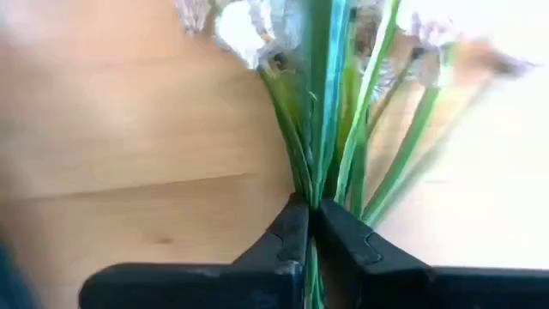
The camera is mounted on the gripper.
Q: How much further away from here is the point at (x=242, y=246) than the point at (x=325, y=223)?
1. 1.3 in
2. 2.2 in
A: 2. 2.2 in
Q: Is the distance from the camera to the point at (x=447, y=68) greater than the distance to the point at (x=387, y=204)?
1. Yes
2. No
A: 2. No
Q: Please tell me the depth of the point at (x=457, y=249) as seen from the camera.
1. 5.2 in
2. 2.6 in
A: 1. 5.2 in
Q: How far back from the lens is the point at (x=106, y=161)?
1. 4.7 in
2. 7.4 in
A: 1. 4.7 in
